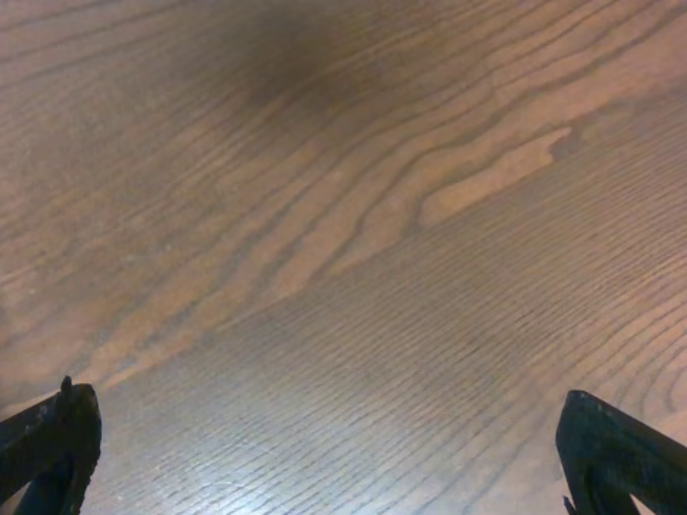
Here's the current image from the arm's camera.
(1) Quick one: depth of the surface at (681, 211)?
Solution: 324 mm.
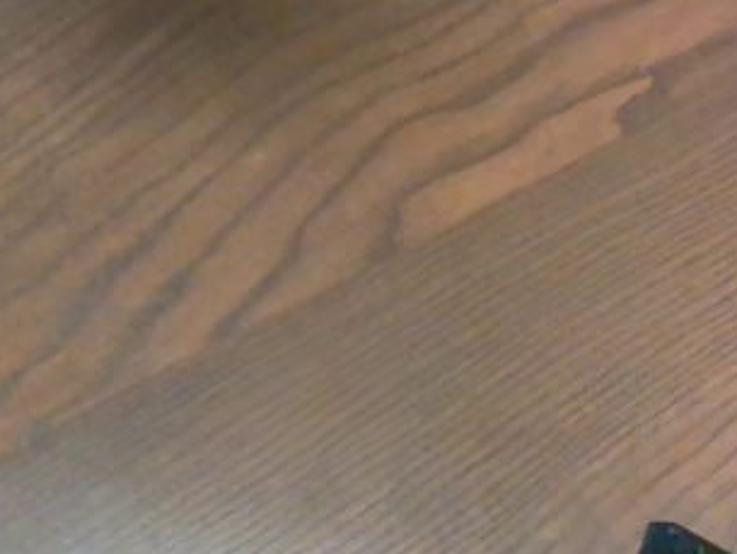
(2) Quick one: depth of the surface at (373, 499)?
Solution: 295 mm.
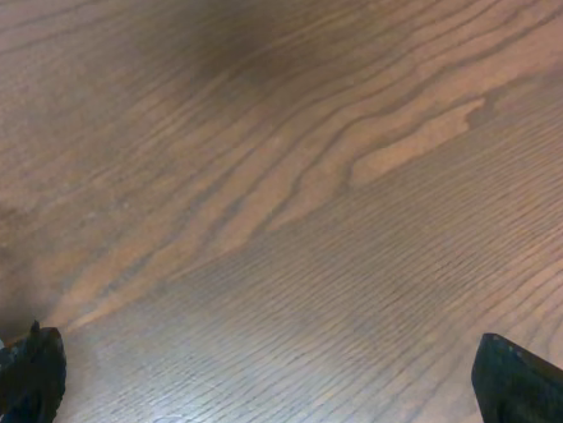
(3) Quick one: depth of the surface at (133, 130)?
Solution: 291 mm.
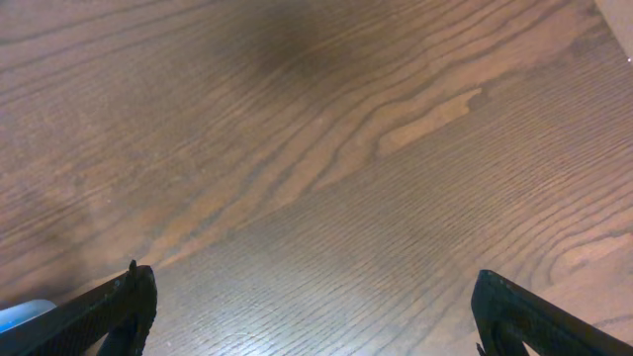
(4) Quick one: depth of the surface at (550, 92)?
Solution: 320 mm.
